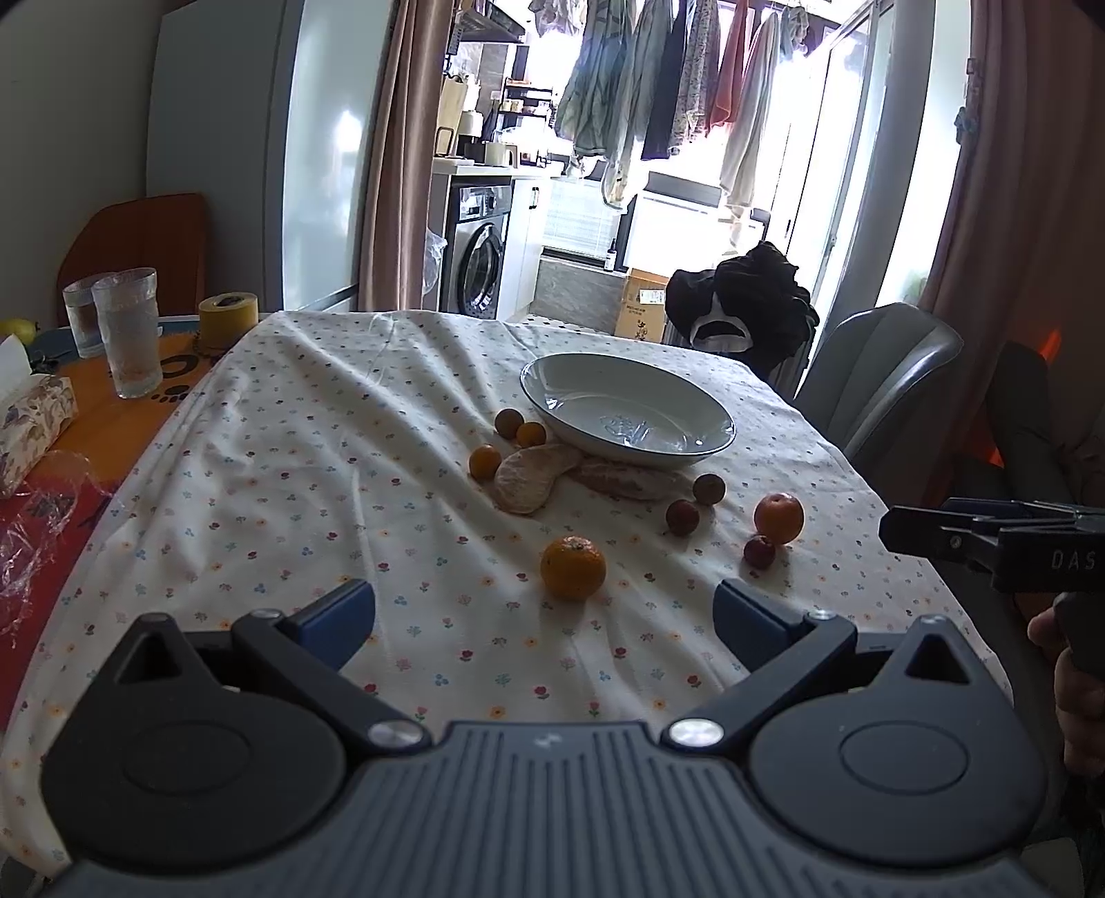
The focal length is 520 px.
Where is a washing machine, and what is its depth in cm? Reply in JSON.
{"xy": [477, 201], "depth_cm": 180.7}
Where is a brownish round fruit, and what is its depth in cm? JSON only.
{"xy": [780, 516], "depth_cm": 37.3}
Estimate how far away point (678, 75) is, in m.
1.68
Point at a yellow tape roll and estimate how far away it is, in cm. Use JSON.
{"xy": [228, 316], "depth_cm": 51.7}
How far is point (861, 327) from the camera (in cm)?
108.5
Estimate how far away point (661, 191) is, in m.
2.55
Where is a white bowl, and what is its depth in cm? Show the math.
Position in the image: (623, 409)
Edges: (521, 381), (731, 441)
Apparent size = √((731 − 521)² + (441 − 381)²) = 218 px
True size ≈ 20.1 cm
Distance from the camera = focal length × true size / apparent size = 520 × 20.1 / 218 = 47.9 cm
